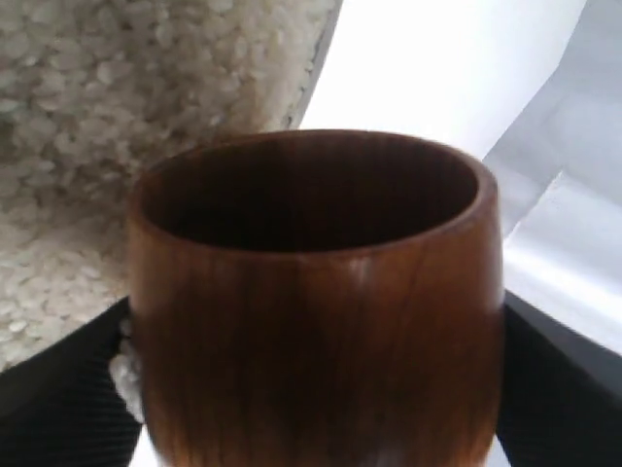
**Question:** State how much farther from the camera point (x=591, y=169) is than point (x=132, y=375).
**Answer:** By about 69.9 centimetres.

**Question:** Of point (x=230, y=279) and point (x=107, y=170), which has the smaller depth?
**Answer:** Point (x=230, y=279) is closest.

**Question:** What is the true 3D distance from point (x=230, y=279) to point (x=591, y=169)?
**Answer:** I'd say 86.6 centimetres.

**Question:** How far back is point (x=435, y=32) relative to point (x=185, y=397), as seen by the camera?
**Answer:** Close to 20.0 centimetres.

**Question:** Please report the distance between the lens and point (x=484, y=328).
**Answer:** About 8.3 centimetres.

